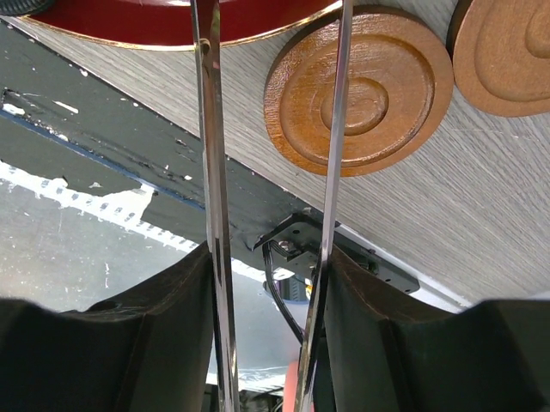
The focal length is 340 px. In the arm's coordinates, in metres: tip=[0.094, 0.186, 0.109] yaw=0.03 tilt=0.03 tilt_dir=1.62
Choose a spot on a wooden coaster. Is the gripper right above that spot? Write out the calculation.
Wooden coaster: pixel (400, 63)
Spot straight below the gripper: (272, 128)
Error right in the picture ≈ 0.067 m
Error up in the picture ≈ 0.041 m
Picture right, in the arm's axes = (cos(yaw), sin(yaw)) = (cos(0.03), sin(0.03)) = (1.000, 0.030)
Picture up, in the arm's axes = (-sin(yaw), cos(yaw)) = (-0.030, 1.000)
Move = error right · picture right + error up · picture up = 0.067 · (1.000, 0.030) + 0.041 · (-0.030, 1.000) = (0.066, 0.043) m
Target = tip + move = (0.094, 0.186) + (0.066, 0.043) = (0.160, 0.229) m
Length of the move = √(0.066² + 0.043²) = 0.079 m
Lined up (within 0.02 m)? 0.079 ≥ 0.02, so no
